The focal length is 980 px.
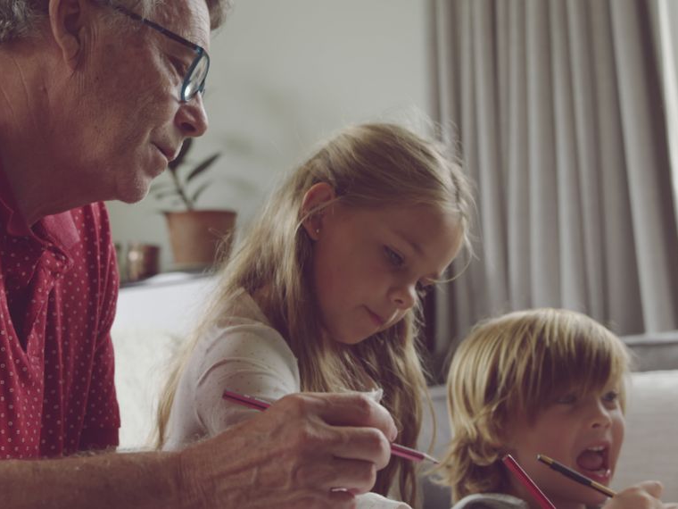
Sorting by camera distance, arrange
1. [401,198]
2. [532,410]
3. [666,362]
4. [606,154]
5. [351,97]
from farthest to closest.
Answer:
[351,97], [606,154], [666,362], [532,410], [401,198]

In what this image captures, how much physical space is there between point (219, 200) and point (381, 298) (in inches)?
116

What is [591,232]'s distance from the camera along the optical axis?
311 centimetres

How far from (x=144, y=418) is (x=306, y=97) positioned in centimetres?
179

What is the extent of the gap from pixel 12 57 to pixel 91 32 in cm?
10

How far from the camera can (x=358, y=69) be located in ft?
12.6

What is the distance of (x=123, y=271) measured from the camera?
166 inches

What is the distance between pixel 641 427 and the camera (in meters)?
2.18

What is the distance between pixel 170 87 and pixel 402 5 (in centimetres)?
265

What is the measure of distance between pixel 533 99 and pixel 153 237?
203 cm

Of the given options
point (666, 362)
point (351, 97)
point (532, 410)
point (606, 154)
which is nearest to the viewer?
point (532, 410)

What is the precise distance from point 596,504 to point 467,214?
0.57m

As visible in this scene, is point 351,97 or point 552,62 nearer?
point 552,62

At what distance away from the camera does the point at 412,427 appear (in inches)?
60.6

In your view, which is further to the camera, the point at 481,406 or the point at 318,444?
the point at 481,406

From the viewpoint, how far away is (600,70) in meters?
3.09

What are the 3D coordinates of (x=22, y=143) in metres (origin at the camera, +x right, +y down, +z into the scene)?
(-0.38, -0.13, 1.19)

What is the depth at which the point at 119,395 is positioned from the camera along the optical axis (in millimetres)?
2668

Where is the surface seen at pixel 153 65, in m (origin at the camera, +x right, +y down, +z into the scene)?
(-0.23, -0.23, 1.21)

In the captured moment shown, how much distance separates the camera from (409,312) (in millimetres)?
1563

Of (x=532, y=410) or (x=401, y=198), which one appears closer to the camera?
(x=401, y=198)

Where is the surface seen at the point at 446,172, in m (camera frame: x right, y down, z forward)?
(0.16, -0.12, 1.46)

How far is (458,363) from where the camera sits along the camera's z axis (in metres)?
1.86
